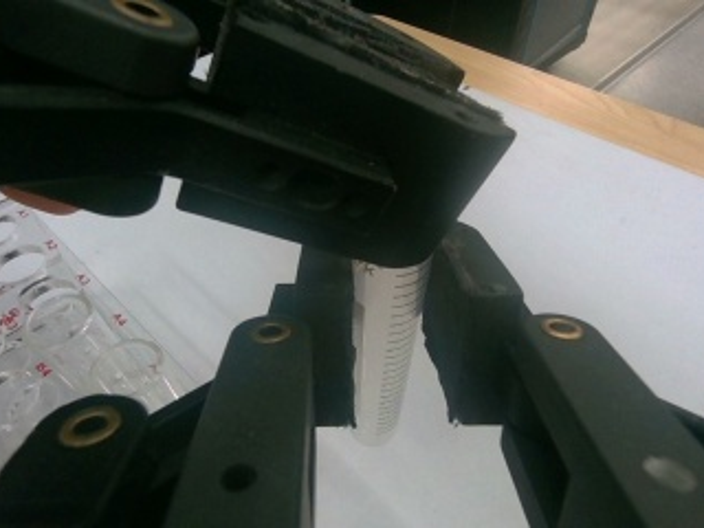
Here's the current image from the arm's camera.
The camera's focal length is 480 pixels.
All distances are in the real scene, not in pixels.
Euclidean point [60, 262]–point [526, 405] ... 15.9 cm
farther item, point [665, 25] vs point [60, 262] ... point [665, 25]
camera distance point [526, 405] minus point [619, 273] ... -17.6 cm
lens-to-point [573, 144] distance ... 32.5 cm
